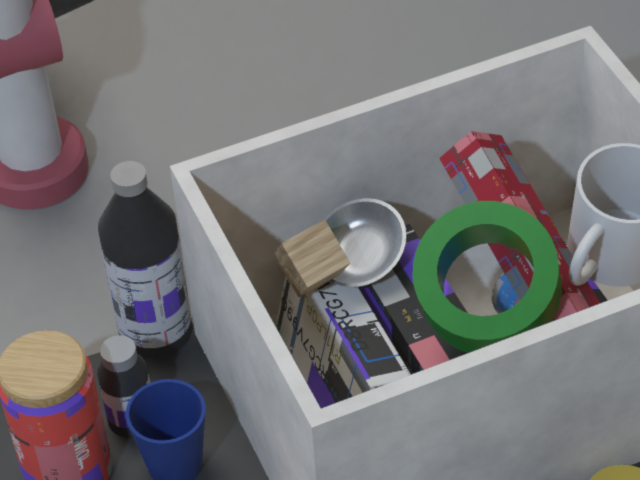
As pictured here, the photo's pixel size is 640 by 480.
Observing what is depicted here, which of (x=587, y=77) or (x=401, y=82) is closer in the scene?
(x=587, y=77)

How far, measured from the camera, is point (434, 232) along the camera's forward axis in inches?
56.18

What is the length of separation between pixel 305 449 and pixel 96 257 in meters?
0.452

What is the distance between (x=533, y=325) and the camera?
1.398m

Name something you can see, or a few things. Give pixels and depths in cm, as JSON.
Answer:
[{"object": "cube", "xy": [311, 258], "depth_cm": 150.6}]

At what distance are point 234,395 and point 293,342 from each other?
7.7 centimetres

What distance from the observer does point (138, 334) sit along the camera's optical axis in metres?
1.624

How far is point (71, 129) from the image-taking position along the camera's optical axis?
1809 millimetres

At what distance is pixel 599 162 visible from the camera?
1470 millimetres

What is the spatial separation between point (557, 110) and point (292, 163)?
0.866ft

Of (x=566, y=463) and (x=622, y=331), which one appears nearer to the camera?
(x=622, y=331)

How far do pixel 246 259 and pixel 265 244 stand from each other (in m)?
0.022

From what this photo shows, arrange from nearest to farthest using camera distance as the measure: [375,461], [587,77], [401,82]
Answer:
[375,461], [587,77], [401,82]

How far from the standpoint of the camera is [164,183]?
1.801 metres

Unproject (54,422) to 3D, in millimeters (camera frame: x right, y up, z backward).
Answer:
(-214, -147, -1451)

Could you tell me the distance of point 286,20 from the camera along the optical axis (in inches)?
77.24

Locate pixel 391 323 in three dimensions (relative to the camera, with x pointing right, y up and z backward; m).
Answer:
(0.061, -0.071, -1.536)

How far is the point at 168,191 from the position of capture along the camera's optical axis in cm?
179.3
